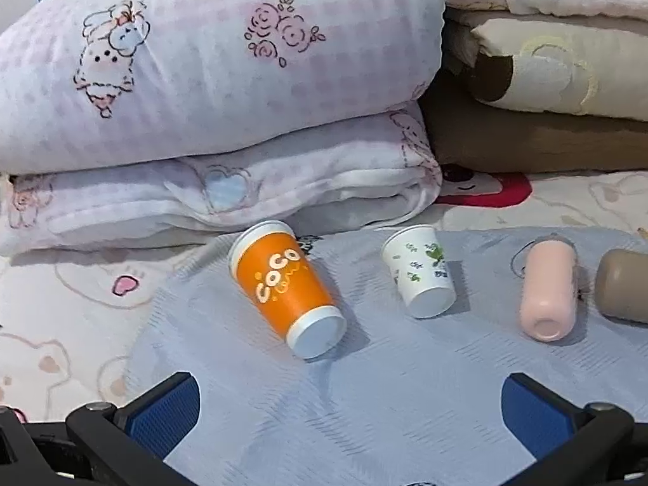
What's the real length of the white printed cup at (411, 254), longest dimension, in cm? It comes to about 9.7 cm.
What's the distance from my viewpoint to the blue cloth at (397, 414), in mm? It's about 412 mm away.
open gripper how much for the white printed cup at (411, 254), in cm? About 5.7 cm, judging by the image.
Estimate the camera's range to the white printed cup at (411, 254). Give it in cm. Close to 48.5 cm.
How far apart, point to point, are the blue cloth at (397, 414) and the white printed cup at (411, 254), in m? 0.164 m or so.
